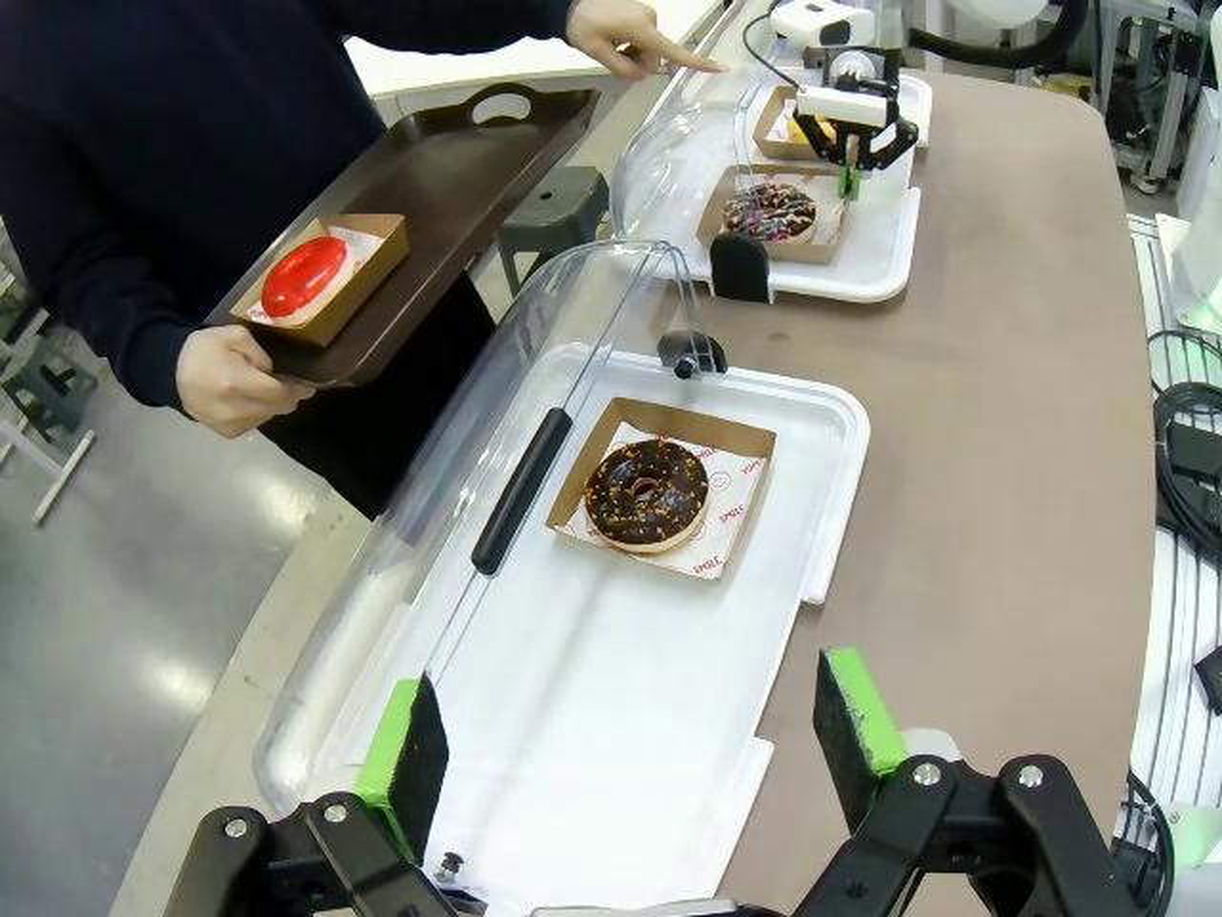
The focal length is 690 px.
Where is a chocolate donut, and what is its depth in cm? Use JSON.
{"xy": [646, 495], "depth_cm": 51.3}
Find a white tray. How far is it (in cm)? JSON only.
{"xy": [604, 679], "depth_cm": 46.8}
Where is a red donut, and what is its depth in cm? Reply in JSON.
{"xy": [312, 266], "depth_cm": 50.9}
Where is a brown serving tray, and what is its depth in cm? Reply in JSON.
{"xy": [447, 170], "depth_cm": 61.3}
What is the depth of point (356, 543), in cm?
174.8
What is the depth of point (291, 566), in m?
1.766
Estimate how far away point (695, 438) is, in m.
0.549
